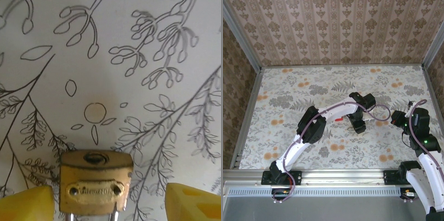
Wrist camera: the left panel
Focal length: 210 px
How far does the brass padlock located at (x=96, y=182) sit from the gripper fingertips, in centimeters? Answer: About 1.4 cm
